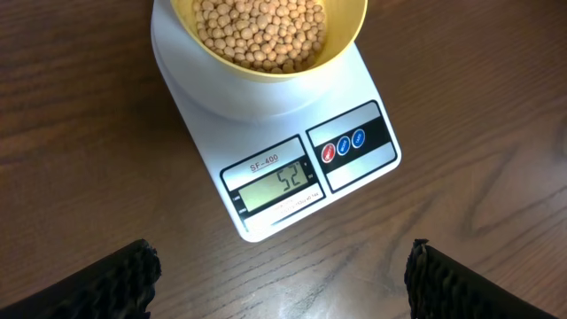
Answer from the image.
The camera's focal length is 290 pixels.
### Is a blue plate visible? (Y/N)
N

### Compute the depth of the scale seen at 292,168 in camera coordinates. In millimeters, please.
In this image, the depth of the scale seen at 292,168 is roughly 226 mm.

